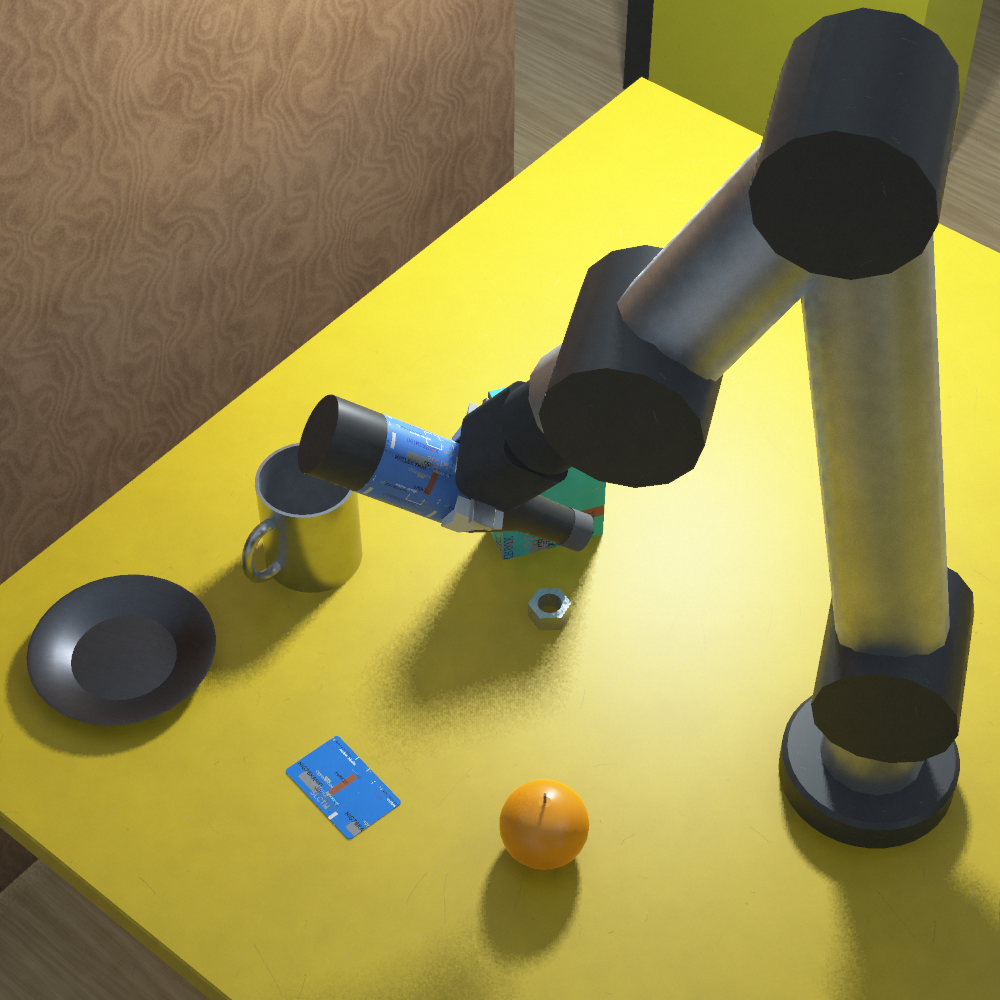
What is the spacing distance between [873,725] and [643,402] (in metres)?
0.374

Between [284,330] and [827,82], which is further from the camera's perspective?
[284,330]

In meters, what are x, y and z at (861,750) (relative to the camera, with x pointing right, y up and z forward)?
(0.271, -0.188, 1.528)

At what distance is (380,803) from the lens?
1.633m

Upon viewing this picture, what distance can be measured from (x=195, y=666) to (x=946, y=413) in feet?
2.427

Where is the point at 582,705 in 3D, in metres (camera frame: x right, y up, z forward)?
(0.069, -0.171, 1.697)

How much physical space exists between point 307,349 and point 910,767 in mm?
729

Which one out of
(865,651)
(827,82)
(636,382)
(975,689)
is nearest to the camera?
(827,82)

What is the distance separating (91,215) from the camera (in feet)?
6.338

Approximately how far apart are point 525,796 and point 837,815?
0.245m

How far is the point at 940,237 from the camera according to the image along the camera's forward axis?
6.816 feet

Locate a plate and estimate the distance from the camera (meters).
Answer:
(121, 649), 1.730 meters

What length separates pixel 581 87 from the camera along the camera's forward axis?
3.403 meters

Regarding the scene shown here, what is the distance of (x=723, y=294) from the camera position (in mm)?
1229

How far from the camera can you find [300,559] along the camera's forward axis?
5.713 ft

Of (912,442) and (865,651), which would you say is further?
(865,651)

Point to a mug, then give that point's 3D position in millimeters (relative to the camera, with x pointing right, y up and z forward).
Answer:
(303, 539), at (-166, -33, 1721)

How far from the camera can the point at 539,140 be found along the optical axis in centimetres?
331.2

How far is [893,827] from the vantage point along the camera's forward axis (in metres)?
1.582
